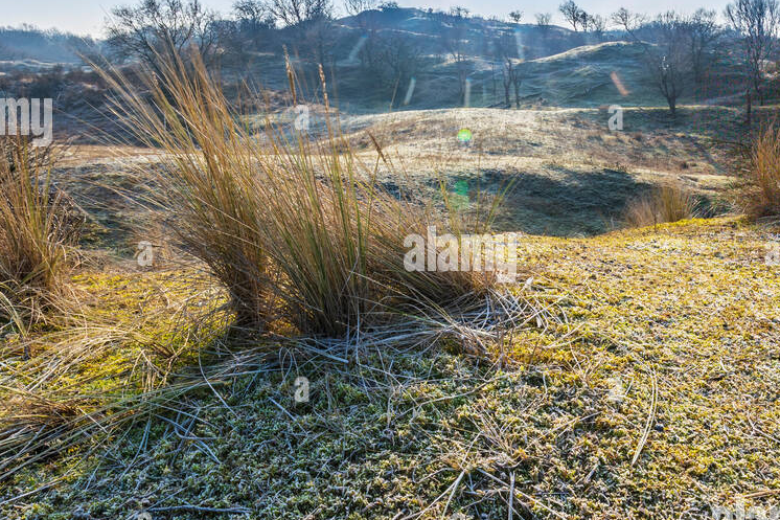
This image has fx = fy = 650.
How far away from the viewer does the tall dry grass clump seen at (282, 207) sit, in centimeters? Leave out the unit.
172.6

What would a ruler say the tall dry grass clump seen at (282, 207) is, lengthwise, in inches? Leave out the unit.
45.3

